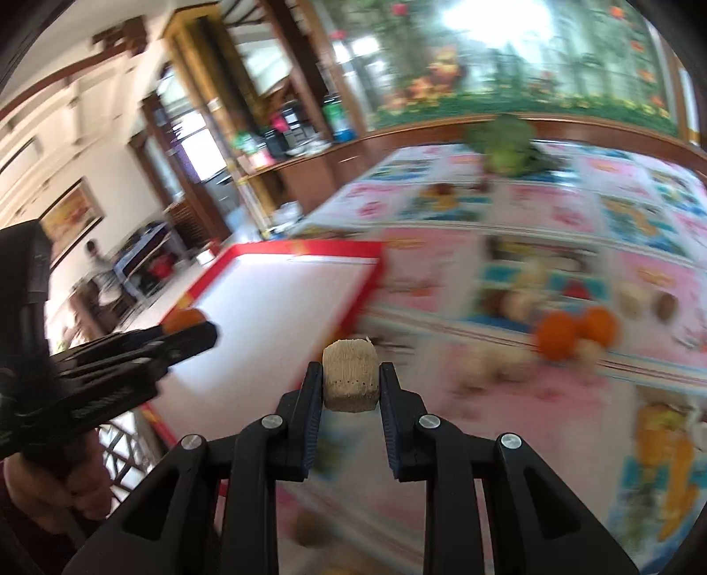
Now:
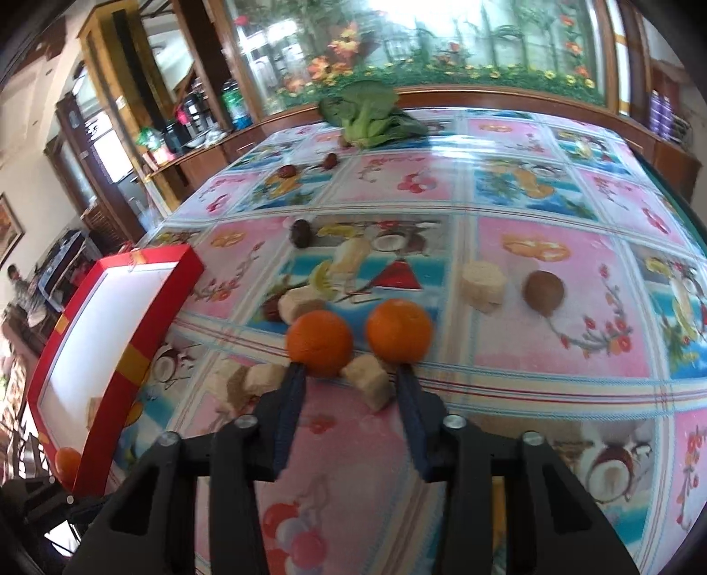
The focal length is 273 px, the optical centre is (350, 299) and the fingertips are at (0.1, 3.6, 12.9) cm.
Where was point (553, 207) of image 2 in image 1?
[662, 245]
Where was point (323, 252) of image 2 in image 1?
[510, 265]
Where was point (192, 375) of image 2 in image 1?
[413, 361]
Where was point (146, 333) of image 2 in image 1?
[348, 318]
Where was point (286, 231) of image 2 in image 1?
[469, 243]
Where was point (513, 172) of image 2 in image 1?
[630, 212]
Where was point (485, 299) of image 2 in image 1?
[635, 310]
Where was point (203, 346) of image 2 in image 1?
[417, 336]
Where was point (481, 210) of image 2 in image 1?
[616, 244]
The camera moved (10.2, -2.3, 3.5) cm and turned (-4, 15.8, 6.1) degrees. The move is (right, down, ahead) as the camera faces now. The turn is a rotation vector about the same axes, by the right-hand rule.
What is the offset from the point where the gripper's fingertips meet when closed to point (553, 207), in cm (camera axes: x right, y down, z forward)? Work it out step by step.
Same point in image 1: (662, 245)
Lens distortion: too large to triangulate
Estimated depth ≈ 18.3 cm
Right of the camera ≈ 18.2 cm
Down from the camera ≈ -8.3 cm
Offset = (right, down, depth) - fingertips = (18.2, -8.3, 18.3) - (0.1, 3.6, 12.9) = (18.1, -11.9, 5.4) cm
If I closed now, would that point be between the fingertips? no
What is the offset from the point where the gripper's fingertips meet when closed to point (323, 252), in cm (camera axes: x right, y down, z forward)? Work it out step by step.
Same point in image 1: (510, 265)
Lens distortion: too large to triangulate
Estimated depth ≈ 20.9 cm
Right of the camera = (x - centre x) * depth / focal length = (323 - 350) * 20.9 / 273 = -2.1 cm
Down from the camera = (y - centre y) * depth / focal length = (252 - 299) * 20.9 / 273 = -3.6 cm
Offset = (right, down, depth) - fingertips = (-2.1, -3.6, 20.9) - (0.1, 3.6, 12.9) = (-2.2, -7.2, 8.0) cm
If I closed now, would that point be between the fingertips? no
